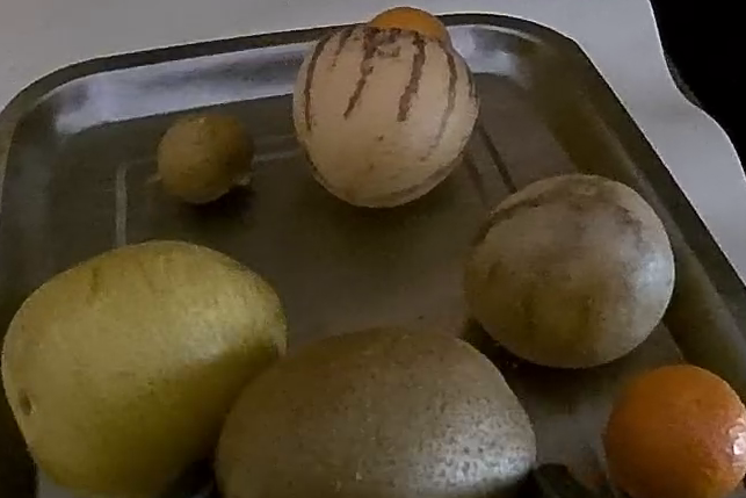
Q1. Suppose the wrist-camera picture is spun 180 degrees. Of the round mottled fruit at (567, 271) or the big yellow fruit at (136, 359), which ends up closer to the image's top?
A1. the big yellow fruit

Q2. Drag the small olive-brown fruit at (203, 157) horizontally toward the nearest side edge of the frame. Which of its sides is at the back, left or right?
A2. right

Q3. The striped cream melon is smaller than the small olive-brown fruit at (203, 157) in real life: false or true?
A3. false

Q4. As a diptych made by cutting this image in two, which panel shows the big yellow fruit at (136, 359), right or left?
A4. left

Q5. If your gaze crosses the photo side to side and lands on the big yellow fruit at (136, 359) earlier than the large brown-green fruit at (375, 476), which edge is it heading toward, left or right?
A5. right

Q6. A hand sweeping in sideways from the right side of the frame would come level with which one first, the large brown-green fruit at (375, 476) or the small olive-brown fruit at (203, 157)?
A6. the large brown-green fruit

